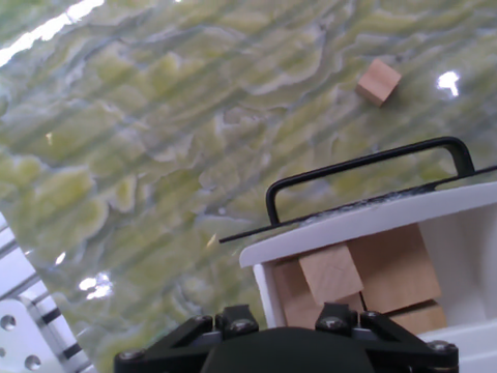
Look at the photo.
**Find the true width of the loose block. In metres, please. Return JSON.**
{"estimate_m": 0.031}

**camera to the loose block distance pls
In metres, please. Return JSON.**
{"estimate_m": 0.437}

